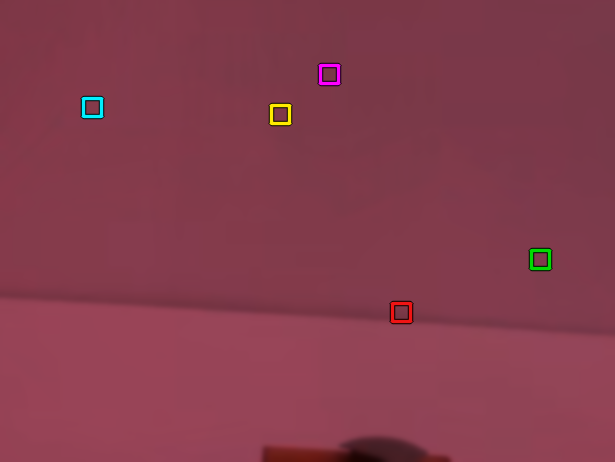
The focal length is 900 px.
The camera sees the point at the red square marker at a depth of 490 mm.
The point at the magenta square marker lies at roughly 449 mm from the camera.
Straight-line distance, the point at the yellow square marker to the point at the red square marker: 127 mm.
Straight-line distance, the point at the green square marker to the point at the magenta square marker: 150 mm.
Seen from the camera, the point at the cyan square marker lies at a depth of 439 mm.
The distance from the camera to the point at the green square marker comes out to 487 mm.
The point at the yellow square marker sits 452 mm from the camera.
